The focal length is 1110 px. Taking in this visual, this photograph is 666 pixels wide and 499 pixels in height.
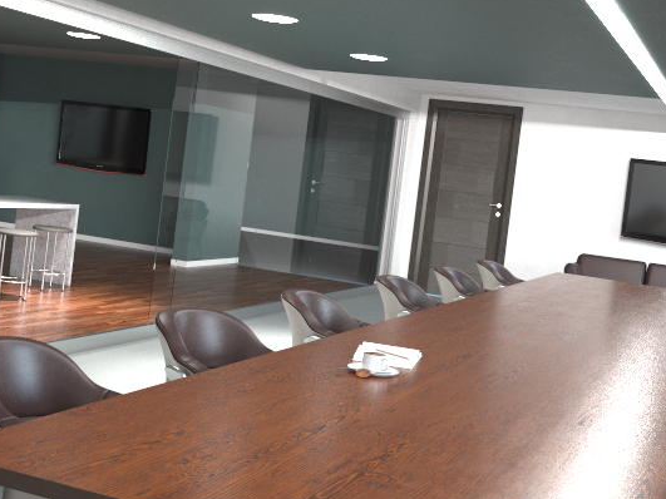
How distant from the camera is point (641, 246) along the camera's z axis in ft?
37.6

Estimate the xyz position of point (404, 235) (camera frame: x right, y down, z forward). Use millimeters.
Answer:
(785, -163, 12318)

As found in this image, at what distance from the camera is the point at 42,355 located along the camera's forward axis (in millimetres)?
2755

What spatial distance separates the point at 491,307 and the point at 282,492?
3.42 meters

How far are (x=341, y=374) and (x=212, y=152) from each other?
16.3 feet

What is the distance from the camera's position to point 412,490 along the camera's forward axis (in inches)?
80.6

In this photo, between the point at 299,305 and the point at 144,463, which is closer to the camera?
the point at 144,463

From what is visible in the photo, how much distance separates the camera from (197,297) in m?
7.99

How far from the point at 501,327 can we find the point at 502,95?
7053mm

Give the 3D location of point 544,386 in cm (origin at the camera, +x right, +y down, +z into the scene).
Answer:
(62, 40, 331)

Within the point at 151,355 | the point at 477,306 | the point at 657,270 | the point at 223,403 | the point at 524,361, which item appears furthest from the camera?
the point at 657,270

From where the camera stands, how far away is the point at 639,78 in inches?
269

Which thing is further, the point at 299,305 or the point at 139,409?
the point at 299,305

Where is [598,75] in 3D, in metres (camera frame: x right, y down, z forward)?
(1.65, -1.08, 6.95)

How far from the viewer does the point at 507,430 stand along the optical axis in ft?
8.70

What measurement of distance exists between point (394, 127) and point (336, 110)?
177 cm

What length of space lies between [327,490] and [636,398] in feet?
5.29

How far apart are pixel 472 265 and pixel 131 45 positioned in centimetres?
499

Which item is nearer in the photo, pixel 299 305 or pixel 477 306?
pixel 299 305

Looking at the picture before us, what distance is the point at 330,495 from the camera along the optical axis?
1.95 metres

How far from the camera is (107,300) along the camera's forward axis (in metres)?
8.87

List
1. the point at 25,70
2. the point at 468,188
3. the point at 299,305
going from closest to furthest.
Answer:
the point at 299,305, the point at 468,188, the point at 25,70

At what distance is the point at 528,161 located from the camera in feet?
38.8
